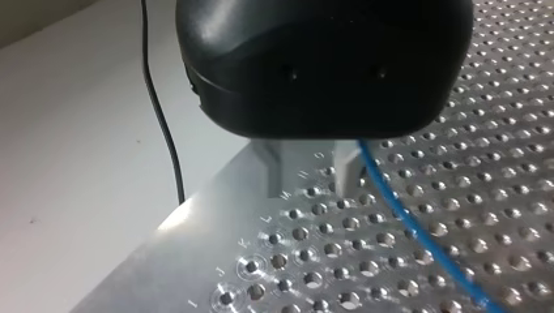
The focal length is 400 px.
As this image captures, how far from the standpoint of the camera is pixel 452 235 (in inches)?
8.12

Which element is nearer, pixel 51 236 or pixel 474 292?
pixel 474 292

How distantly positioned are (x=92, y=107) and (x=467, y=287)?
5.325 ft

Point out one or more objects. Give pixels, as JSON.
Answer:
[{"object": "cable", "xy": [405, 215]}, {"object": "thin black wire", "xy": [163, 124]}]

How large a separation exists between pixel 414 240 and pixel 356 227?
0.101ft

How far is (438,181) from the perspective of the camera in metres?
0.23

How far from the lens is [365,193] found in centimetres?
23.2

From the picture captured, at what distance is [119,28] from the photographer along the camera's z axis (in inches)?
81.24

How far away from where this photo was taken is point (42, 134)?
145.0cm

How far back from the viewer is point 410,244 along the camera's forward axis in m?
0.20

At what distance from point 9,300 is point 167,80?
953mm

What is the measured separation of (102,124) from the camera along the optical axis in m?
1.46

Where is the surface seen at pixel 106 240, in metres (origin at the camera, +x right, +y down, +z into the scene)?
(-0.479, 0.197, 1.091)

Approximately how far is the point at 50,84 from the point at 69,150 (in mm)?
528

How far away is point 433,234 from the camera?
20.8cm

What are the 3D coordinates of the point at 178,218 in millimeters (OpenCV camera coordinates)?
(-60, 29, 229)

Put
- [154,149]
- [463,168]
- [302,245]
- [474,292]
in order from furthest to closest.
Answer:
[154,149] → [463,168] → [302,245] → [474,292]

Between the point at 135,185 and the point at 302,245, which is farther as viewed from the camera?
the point at 135,185
